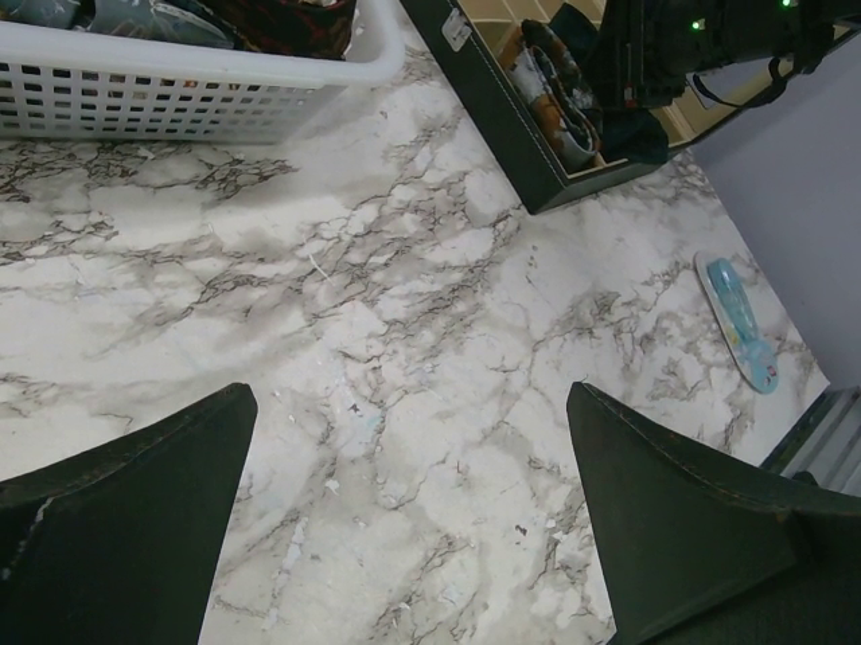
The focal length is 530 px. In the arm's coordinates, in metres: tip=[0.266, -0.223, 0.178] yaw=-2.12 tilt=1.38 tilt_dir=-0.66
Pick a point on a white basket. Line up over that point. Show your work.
White basket: pixel (70, 86)
Where the gripper would land: (268, 490)
Offset right in the image ≈ -0.127 m
Offset up in the image ≈ 0.151 m
Image right, in the arm's axes = (cos(yaw), sin(yaw)) = (cos(-2.12), sin(-2.12)) = (-0.522, -0.853)
Image up, in the arm's axes = (-sin(yaw), cos(yaw)) = (0.853, -0.522)
Move = offset right × image right + offset up × image up = -0.127 × (-0.522, -0.853) + 0.151 × (0.853, -0.522) = (0.195, 0.030) m
Goal = tip + move = (0.266, -0.223) + (0.195, 0.030) = (0.461, -0.193) m
Length of the move = √(0.195² + 0.030²) = 0.197 m
Lined up before the move (within 0.02 m)? 0.197 ≥ 0.02, so no
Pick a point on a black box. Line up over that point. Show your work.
Black box: pixel (464, 32)
Where the gripper would land: (268, 490)
Offset right in the image ≈ 0.099 m
Offset up in the image ≈ 0.379 m
Image right, in the arm's axes = (cos(yaw), sin(yaw)) = (cos(-2.12), sin(-2.12)) = (-0.522, -0.853)
Image up, in the arm's axes = (-sin(yaw), cos(yaw)) = (0.853, -0.522)
Move = offset right × image right + offset up × image up = 0.099 × (-0.522, -0.853) + 0.379 × (0.853, -0.522) = (0.272, -0.282) m
Goal = tip + move = (0.266, -0.223) + (0.272, -0.282) = (0.538, -0.505) m
Length of the move = √(0.272² + (-0.282)²) = 0.392 m
Lined up before the move (within 0.02 m)? 0.392 ≥ 0.02, so no
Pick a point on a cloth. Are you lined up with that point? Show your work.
Cloth: pixel (540, 66)
Where the gripper would land: (268, 490)
Offset right in the image ≈ 0.157 m
Offset up in the image ≈ 0.347 m
Image right, in the arm's axes = (cos(yaw), sin(yaw)) = (cos(-2.12), sin(-2.12)) = (-0.522, -0.853)
Image up, in the arm's axes = (-sin(yaw), cos(yaw)) = (0.853, -0.522)
Move = offset right × image right + offset up × image up = 0.157 × (-0.522, -0.853) + 0.347 × (0.853, -0.522) = (0.214, -0.315) m
Goal = tip + move = (0.266, -0.223) + (0.214, -0.315) = (0.480, -0.538) m
Length of the move = √(0.214² + (-0.315)²) = 0.381 m
Lined up (within 0.02 m)? 0.381 ≥ 0.02, so no
